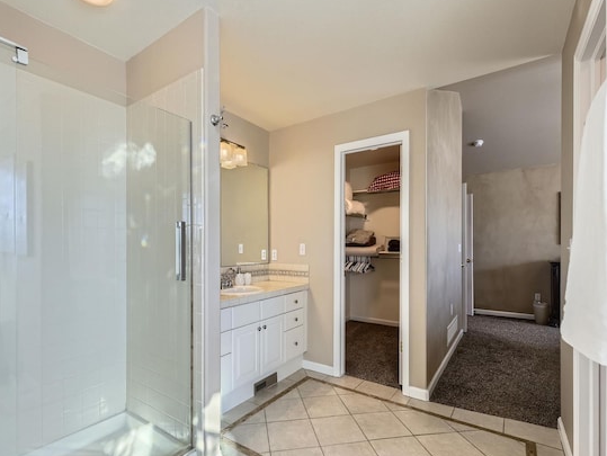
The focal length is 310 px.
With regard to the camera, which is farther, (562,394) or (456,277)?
(456,277)

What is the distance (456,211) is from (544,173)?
2.62m

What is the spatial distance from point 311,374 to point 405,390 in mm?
854

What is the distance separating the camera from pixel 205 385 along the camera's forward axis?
160 cm

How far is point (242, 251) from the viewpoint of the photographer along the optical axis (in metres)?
2.98

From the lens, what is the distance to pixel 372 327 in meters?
4.59

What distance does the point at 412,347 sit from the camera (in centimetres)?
253

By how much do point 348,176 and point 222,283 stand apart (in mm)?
3081

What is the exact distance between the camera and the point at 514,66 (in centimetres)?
241

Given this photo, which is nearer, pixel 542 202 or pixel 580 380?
pixel 580 380

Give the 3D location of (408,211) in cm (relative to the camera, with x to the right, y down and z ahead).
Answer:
(84, -13, 259)

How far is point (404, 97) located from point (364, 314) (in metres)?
3.28

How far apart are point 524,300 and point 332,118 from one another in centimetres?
435

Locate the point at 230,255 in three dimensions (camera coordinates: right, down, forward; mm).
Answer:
(-687, 257, 2837)

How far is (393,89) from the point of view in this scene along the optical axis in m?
2.60

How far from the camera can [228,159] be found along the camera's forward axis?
2.78m

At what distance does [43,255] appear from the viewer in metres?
1.74

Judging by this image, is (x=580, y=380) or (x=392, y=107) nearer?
(x=580, y=380)

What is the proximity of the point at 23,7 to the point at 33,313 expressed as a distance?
1664 millimetres

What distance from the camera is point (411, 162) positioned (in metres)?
2.60

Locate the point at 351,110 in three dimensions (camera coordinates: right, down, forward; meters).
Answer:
(0.43, -1.06, 2.92)

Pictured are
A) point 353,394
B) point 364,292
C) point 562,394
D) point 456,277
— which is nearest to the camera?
point 562,394

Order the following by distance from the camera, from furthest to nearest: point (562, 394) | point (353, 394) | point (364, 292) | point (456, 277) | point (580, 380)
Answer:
1. point (364, 292)
2. point (456, 277)
3. point (353, 394)
4. point (562, 394)
5. point (580, 380)
